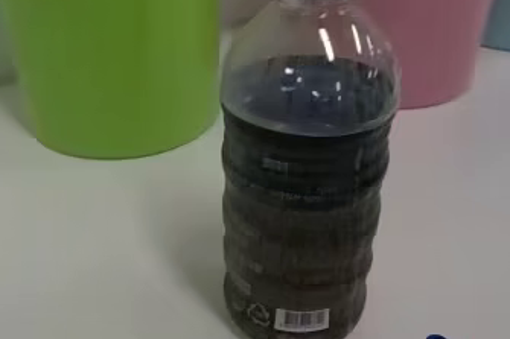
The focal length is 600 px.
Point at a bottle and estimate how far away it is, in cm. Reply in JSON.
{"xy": [306, 143], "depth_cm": 21.0}
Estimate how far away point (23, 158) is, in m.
0.427
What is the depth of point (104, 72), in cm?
38.1
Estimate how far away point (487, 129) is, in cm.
43.6
